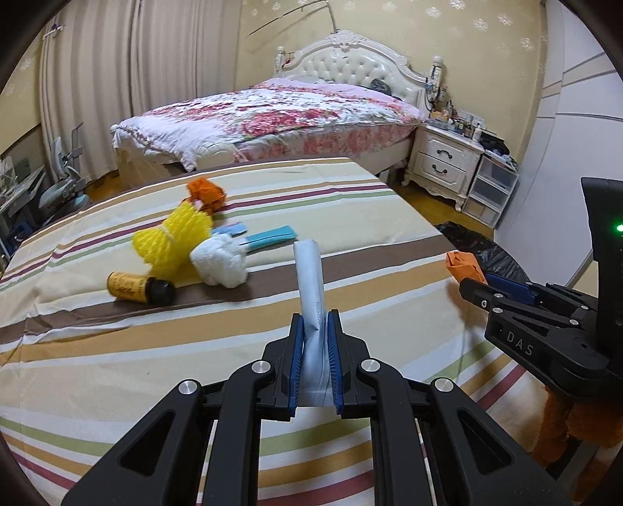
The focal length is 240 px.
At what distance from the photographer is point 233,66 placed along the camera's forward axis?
2.197m

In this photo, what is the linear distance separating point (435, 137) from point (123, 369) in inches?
75.92

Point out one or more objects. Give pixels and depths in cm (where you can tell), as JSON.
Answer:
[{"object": "white tube", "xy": [310, 287], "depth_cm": 12.3}, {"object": "striped bed", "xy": [97, 350]}]

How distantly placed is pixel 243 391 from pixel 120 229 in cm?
31.0

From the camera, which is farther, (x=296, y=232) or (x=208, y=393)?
(x=296, y=232)

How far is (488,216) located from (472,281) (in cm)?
186.5

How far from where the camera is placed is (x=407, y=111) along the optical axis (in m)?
1.251

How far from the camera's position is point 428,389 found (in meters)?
0.065

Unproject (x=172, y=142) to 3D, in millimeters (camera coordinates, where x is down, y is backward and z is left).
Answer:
(-338, -530, 403)

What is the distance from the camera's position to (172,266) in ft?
0.564

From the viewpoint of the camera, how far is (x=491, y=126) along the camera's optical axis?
1.365m

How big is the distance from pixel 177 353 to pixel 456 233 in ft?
1.591

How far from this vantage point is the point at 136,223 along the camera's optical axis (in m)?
0.250

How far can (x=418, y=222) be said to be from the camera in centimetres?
28.3

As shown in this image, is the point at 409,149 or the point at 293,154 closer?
the point at 293,154

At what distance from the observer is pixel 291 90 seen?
1.741m

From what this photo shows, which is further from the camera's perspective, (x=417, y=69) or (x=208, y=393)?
(x=417, y=69)

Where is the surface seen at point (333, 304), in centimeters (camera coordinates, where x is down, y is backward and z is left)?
(3.4, -18.8, -1.5)
